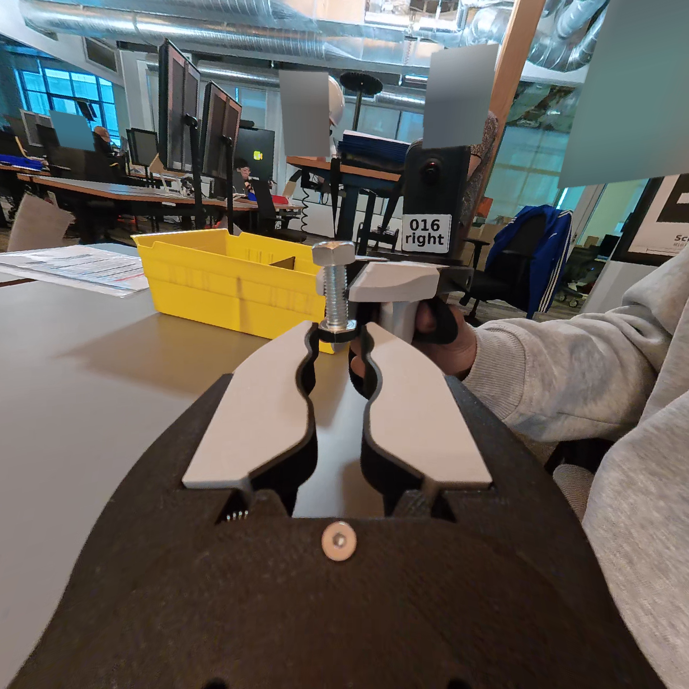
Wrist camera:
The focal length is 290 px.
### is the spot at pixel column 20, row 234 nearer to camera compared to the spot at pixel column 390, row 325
no

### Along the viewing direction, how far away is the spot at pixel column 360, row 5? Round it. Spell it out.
three hundred forty centimetres

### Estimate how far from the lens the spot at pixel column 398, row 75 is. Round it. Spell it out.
four hundred fifty-four centimetres

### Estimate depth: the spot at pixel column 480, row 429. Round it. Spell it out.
eight centimetres

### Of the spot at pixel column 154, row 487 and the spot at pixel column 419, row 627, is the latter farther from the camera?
no

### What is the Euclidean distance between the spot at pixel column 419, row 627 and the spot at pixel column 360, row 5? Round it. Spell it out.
five hundred twenty-four centimetres

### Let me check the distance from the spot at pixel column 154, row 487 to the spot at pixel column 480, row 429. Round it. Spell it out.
eight centimetres

